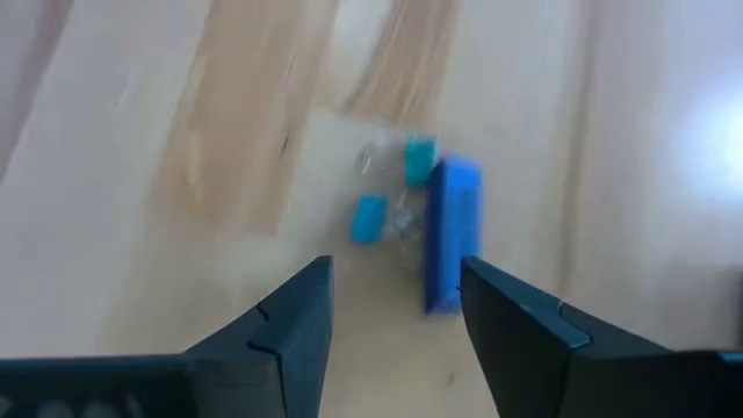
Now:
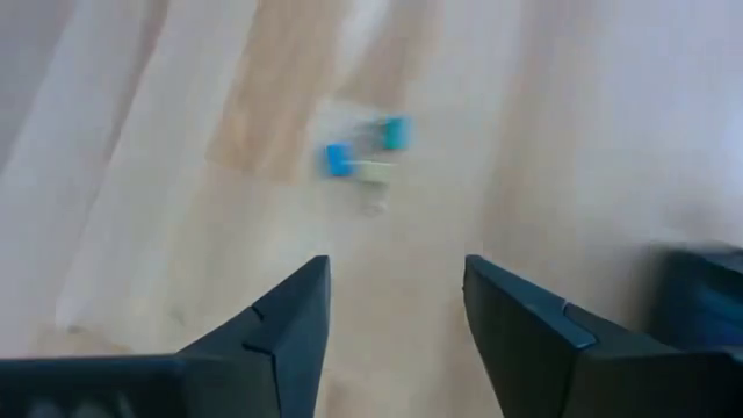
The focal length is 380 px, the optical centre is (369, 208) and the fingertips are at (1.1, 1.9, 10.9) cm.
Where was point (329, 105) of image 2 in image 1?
[325, 120]
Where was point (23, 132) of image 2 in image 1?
out of view
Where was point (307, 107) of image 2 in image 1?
[292, 123]
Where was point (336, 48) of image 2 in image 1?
[329, 49]
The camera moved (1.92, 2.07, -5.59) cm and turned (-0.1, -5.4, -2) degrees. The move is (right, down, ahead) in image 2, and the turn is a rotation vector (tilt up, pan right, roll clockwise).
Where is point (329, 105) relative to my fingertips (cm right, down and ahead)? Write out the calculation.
Same point in image 1: (325, 120)
Lens distortion: small
With the camera's turn undone = (325, 120) rotated by (0.1, 5.4, 2) degrees = (364, 119)
Parallax in x = 364 - 329 = 35 px
Pixels from centre = 364 - 369 = -5 px
Depth = (focal length * move right - pixels from centre * move ahead) / parallax = (380 * 1.92 - (-5) * (-5.59)) / 35 = (729.6 - 27.95) / 35 = 701.65 / 35 = 20.0 cm
Right of the camera = (x - centre x) * depth / focal length = (329 - 369) * 20.0 / 380 = -2.1 cm
Down from the camera = (y - centre y) * depth / focal length = (105 - 208) * 20.0 / 380 = -5.4 cm
From the fingertips = (right, down, depth) - fingertips = (-2.1, -5.4, 20.0) - (1.1, 1.9, 10.9) = (-3.2, -7.3, 9.1) cm
Would the fingertips close on that exact spot? no
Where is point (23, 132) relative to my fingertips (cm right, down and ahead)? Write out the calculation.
Same point in image 1: out of view, so can't triangulate
Depth by eye ≈ 19.2 cm
Right of the camera ≈ -17.7 cm
Down from the camera ≈ -3.8 cm
From the fingertips = (right, down, depth) - fingertips = (-17.7, -3.8, 19.2) - (1.1, 1.9, 10.9) = (-18.8, -5.7, 8.3) cm
Would the fingertips close on that exact spot? no
